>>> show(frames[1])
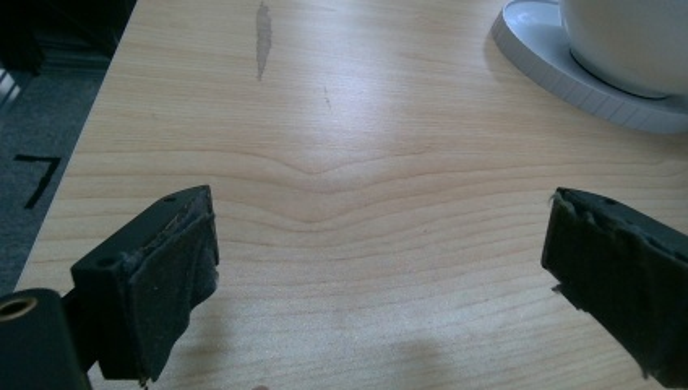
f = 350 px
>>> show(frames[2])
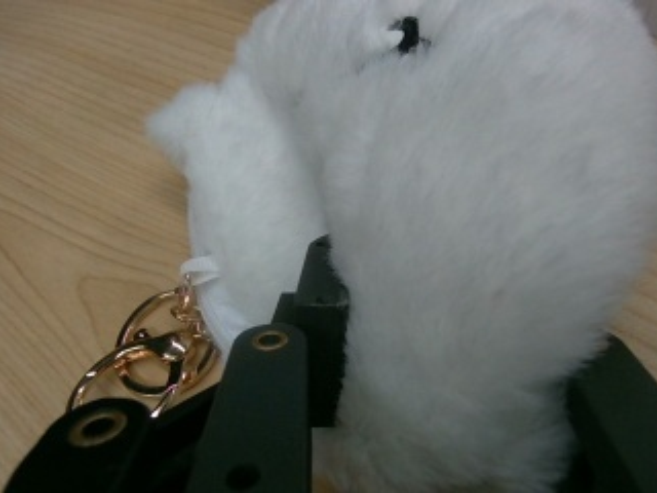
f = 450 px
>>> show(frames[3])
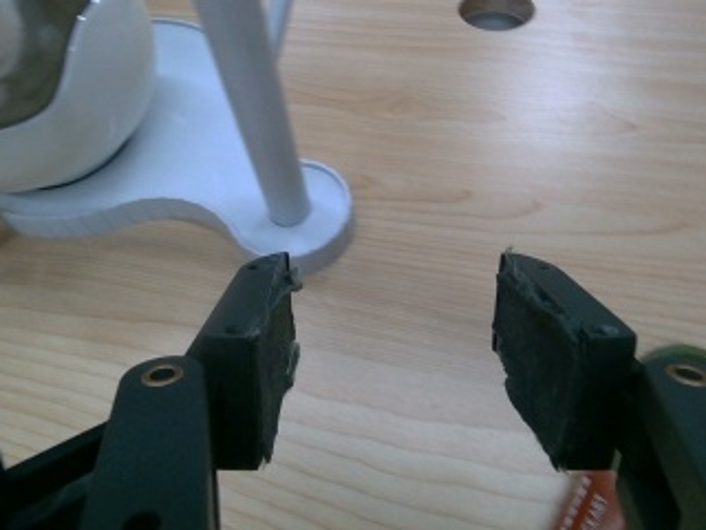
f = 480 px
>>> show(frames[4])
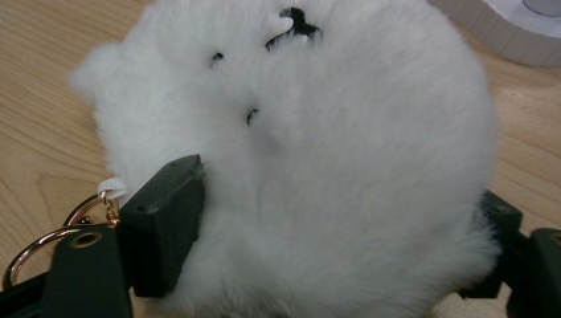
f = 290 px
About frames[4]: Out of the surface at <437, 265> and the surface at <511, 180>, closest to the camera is the surface at <437, 265>.
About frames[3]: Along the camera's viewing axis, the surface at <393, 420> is 18.1 cm out.
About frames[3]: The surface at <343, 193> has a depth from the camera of 22.4 cm.
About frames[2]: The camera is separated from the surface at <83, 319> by 13.3 cm.
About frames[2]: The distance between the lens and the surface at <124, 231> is 14.8 cm.
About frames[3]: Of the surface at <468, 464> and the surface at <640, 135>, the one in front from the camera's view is the surface at <468, 464>.
